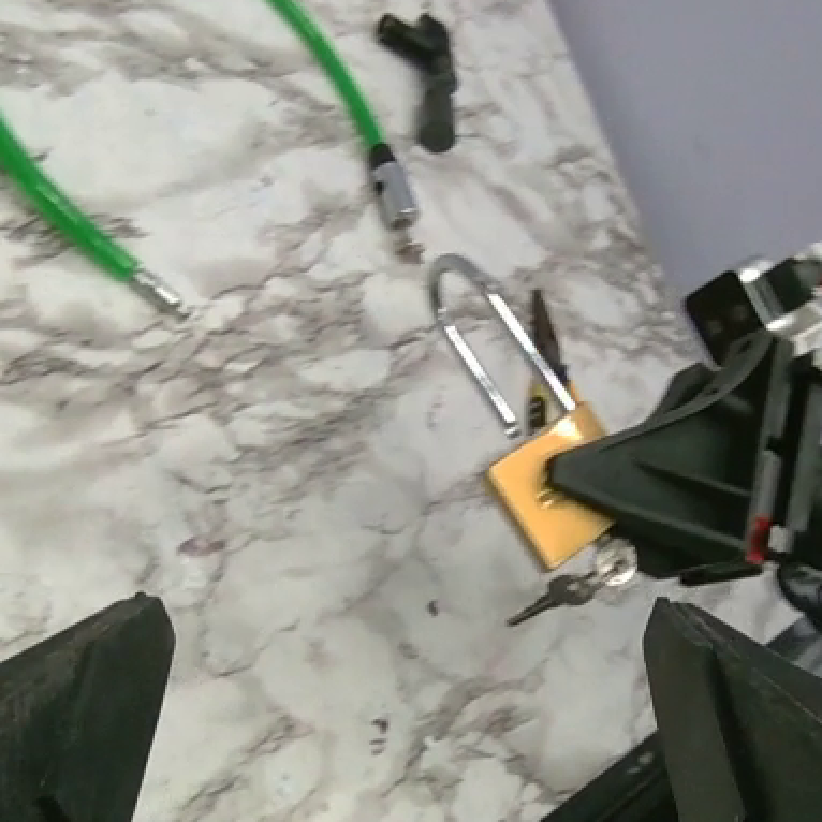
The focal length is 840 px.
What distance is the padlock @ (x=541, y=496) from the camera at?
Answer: About 12.3 inches
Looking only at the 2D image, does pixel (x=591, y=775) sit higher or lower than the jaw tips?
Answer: Lower
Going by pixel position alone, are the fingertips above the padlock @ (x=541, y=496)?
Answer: No
